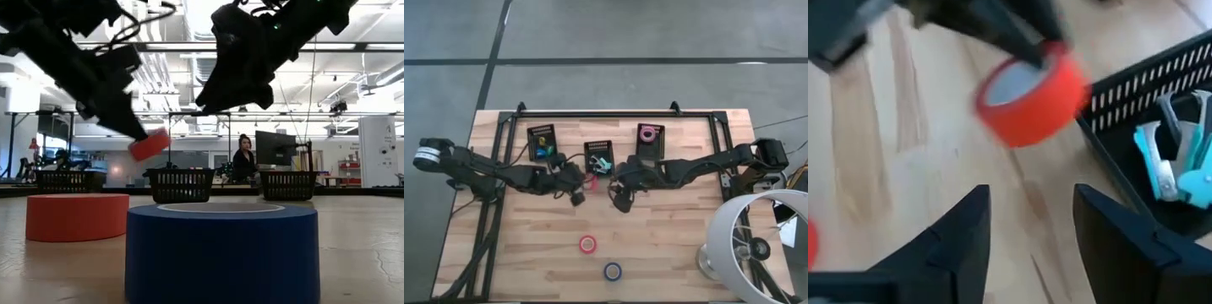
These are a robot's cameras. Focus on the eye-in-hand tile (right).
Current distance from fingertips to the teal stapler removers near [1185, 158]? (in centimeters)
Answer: approx 15.5 centimeters
